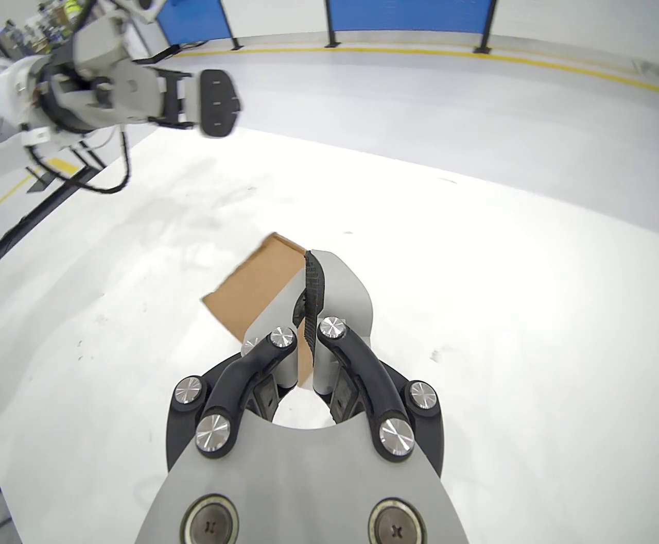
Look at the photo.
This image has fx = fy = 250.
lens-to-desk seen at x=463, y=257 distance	24.9 cm
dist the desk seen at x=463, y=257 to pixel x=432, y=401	22.1 cm
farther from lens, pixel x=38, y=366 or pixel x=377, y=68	pixel x=377, y=68
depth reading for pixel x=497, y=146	123.1 cm
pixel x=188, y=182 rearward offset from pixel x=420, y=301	18.0 cm
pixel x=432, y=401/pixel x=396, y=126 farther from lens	pixel x=396, y=126
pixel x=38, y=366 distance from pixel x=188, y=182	31.6 cm
